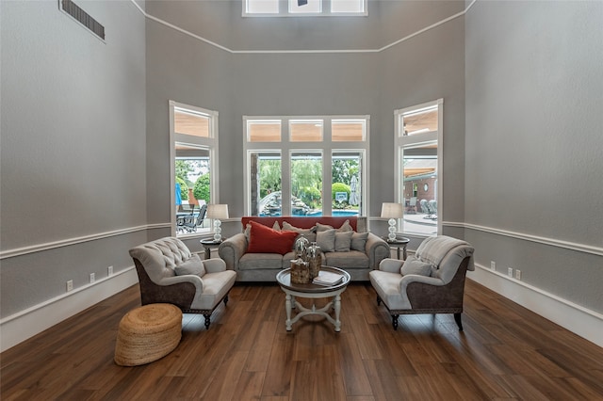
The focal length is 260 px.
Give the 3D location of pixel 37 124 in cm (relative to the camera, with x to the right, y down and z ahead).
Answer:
(-275, -79, 271)

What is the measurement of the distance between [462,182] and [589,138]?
210 cm

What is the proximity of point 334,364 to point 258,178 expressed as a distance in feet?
14.2

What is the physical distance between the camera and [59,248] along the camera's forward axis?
297 centimetres

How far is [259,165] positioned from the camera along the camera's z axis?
5.85m

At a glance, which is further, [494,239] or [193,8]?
[193,8]

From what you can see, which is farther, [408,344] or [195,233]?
[195,233]

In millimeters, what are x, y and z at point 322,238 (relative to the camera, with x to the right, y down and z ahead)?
(348, 627, 4273)

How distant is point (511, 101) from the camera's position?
3562 mm

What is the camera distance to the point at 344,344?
2459mm

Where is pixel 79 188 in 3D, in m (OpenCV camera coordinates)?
(-2.77, -0.15, 3.25)

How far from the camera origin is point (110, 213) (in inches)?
149

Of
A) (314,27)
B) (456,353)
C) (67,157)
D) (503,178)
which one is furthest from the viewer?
(314,27)

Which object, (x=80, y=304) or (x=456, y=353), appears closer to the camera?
(x=456, y=353)

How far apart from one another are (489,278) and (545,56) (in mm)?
2979

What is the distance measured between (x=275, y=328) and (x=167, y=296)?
3.87ft

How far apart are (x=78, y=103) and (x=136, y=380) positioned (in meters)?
3.24

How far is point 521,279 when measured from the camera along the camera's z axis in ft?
11.0

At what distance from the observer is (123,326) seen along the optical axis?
220 cm

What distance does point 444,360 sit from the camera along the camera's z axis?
2.22 m

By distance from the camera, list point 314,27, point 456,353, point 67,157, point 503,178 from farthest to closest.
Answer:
point 314,27 → point 503,178 → point 67,157 → point 456,353

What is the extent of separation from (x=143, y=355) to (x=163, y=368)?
0.69 feet

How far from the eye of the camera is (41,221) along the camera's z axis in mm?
2770
